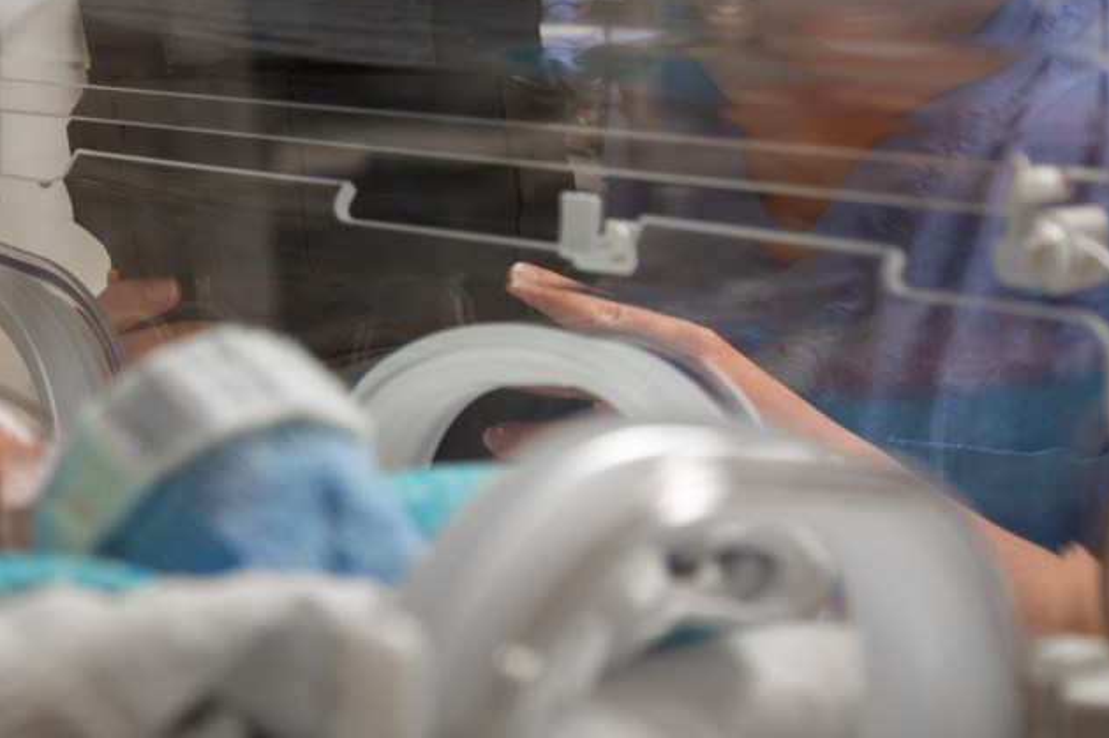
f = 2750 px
**Which is closest to the camera between the black tablet and the plastic connector at (1048, 235)?**
plastic connector

**Can you tell how far the point at (727, 289) is from the camera? Measure in centimetres. Number only.**
100.6

**Give the depth of the point at (820, 335) relative to the camera. Measure in centimetres. Number only.**
98.7

**Distance from the plastic connector at (1048, 235) to the black tablet at (318, 76)? Measure in centimetres. Number only.**
32.1

**what's the real distance the point at (727, 289) to the point at (1049, 219)
Measure in centimetres. Number only.**
14.7

